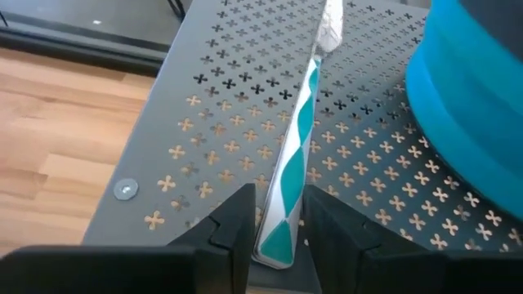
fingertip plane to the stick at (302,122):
3.2 cm
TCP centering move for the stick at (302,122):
1.1 cm to the right, then 2.1 cm up
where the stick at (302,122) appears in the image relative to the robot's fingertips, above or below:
above
